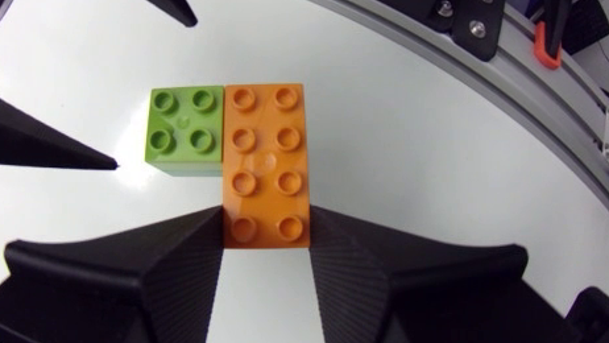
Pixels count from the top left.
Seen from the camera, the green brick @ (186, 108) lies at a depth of one hundred twenty millimetres.
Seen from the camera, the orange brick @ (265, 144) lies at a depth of one hundred fourteen millimetres.
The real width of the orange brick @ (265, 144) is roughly thirty-one millimetres.
